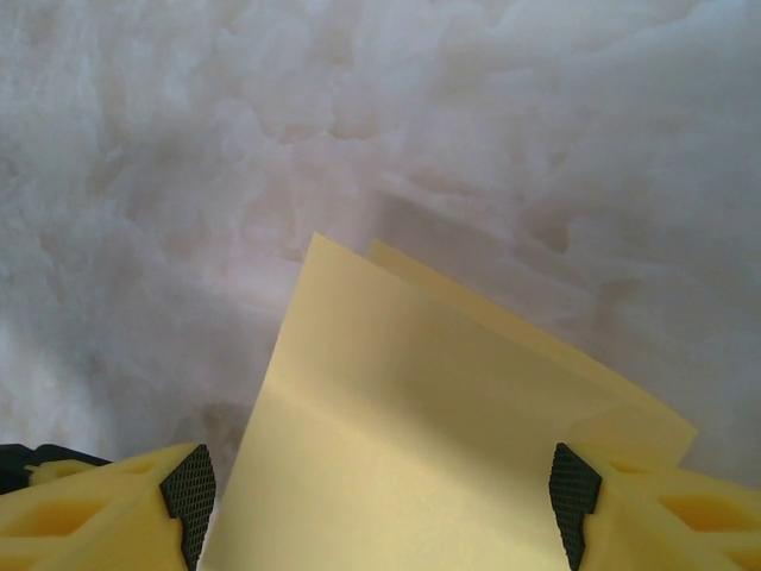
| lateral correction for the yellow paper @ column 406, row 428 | 0.6 cm right |
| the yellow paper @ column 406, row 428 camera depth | 12.4 cm |
